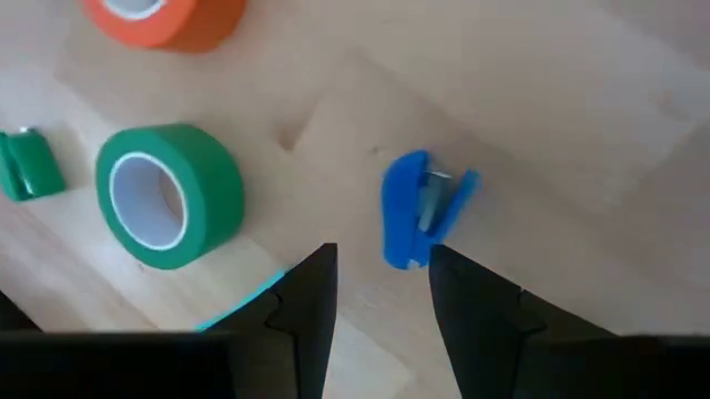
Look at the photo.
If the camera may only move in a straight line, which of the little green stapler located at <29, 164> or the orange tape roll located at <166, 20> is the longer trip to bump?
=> The little green stapler
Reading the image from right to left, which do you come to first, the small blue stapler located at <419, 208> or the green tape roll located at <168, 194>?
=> The small blue stapler
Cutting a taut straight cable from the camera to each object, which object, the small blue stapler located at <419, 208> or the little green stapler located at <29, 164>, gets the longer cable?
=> The little green stapler
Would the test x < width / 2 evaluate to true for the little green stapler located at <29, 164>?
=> Yes
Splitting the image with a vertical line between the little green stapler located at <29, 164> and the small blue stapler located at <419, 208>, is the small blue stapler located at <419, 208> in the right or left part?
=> Right
